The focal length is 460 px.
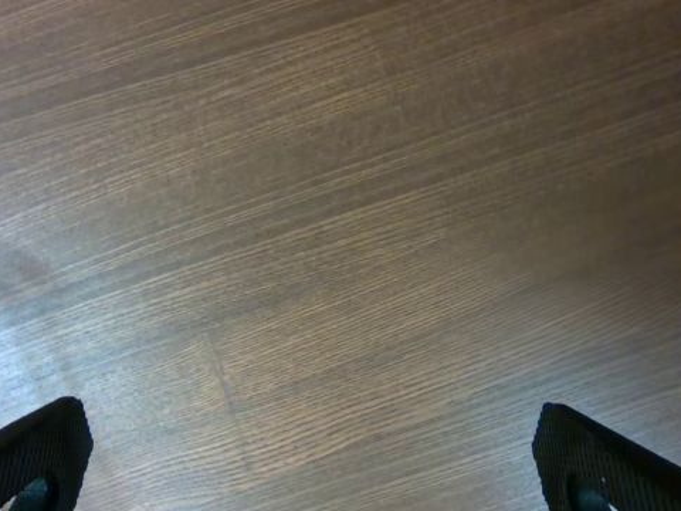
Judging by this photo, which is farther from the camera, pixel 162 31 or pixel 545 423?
pixel 162 31

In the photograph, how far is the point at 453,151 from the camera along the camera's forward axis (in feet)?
1.004

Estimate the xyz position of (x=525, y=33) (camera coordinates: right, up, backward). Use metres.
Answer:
(0.123, 0.148, -0.312)

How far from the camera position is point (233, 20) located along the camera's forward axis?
30.0 centimetres

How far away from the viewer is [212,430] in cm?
29.0

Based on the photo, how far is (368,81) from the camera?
30.4cm

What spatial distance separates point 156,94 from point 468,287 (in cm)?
24.0

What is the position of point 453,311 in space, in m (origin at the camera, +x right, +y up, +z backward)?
(0.072, -0.036, -0.302)

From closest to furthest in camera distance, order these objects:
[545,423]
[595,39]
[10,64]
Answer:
[545,423]
[10,64]
[595,39]

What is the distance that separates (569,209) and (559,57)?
0.101 m

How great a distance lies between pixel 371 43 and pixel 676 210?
228 millimetres

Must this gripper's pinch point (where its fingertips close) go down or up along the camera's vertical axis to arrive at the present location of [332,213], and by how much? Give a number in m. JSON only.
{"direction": "up", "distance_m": 0.062}

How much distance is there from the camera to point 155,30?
0.296 meters

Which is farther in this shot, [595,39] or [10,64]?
[595,39]

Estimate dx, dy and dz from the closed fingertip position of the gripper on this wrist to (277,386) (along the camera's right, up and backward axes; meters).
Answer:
(-0.034, -0.050, -0.199)

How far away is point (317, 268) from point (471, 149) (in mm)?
128

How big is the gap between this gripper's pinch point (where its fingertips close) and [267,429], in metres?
0.216

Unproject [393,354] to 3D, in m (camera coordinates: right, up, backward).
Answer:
(0.034, -0.063, -0.299)

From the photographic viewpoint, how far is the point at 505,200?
0.307m

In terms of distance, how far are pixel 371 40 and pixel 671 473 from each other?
0.295 m

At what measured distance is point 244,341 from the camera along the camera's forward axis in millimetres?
294

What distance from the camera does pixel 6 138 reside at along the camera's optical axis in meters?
0.288

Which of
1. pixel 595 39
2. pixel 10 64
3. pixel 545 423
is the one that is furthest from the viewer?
pixel 595 39

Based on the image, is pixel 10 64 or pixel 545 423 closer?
pixel 545 423

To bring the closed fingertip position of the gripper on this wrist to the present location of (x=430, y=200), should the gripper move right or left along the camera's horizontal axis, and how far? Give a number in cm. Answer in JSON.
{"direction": "right", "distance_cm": 6.4}

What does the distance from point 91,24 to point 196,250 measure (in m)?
0.167

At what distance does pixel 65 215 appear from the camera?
28.9cm
